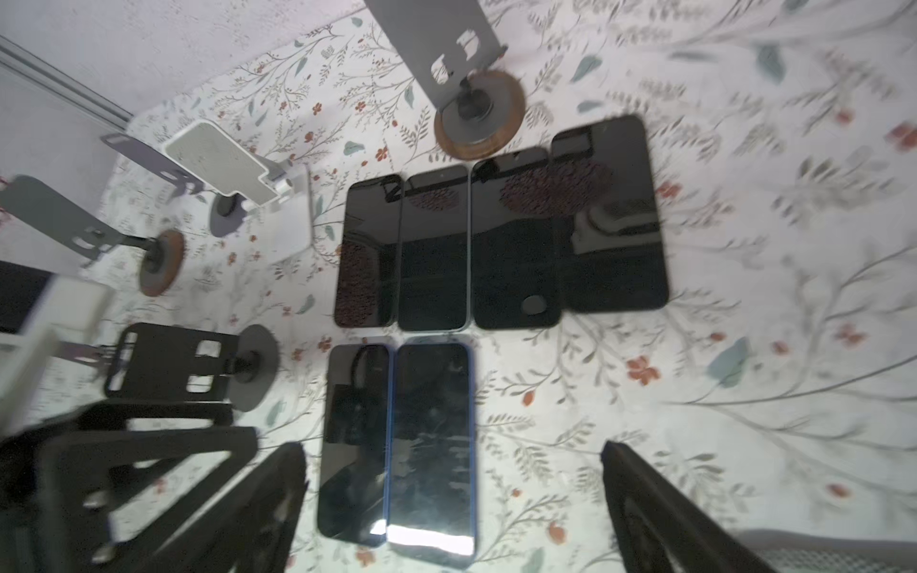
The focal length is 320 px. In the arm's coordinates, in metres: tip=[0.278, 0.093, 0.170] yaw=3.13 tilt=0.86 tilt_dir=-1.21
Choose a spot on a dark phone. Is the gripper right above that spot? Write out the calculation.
Dark phone: at (367, 277)
Spot straight below the gripper: (536, 419)
Error right in the picture ≈ -0.152 m
Error up in the picture ≈ 0.118 m
Picture right, in the arm's axes = (cos(yaw), sin(yaw)) = (cos(3.13), sin(3.13)) = (-1.000, 0.012)
Picture up, in the arm's axes = (-sin(yaw), cos(yaw)) = (-0.012, -1.000)
Move = error right · picture right + error up · picture up = -0.152 · (-1.000, 0.012) + 0.118 · (-0.012, -1.000) = (0.151, -0.120) m
Target = tip + move = (0.278, 0.093) + (0.151, -0.120) = (0.429, -0.027) m
Length of the move = √(0.151² + (-0.120)²) = 0.193 m
Lined up (within 0.02 m)? 0.193 ≥ 0.02, so no
